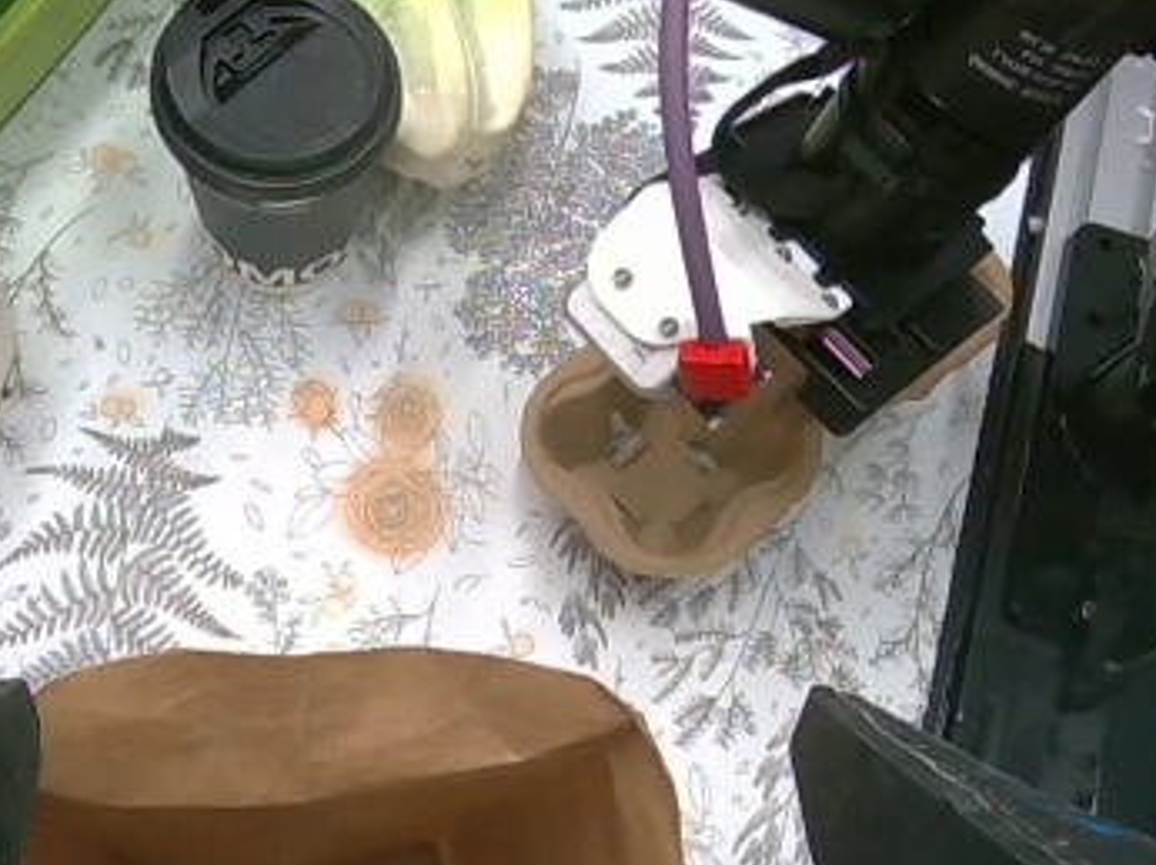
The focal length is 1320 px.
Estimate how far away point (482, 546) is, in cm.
54.3
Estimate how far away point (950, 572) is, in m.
0.56
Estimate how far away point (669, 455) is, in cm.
55.7
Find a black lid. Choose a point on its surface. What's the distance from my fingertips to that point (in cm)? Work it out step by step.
Where the fingertips would meet: pixel (416, 718), depth ≈ 14.9 cm
Black lid: pixel (272, 78), depth ≈ 45.7 cm
Forward = object depth - fingertip depth = 45.7 - 14.9 = 30.8 cm
Right of the fingertips ≈ -5.3 cm
Down from the fingertips ≈ -18.6 cm
Straight-line distance = √(forward² + right² + down²) = √(30.8² + (-5.3)² + (-18.6)²) = 36.4 cm
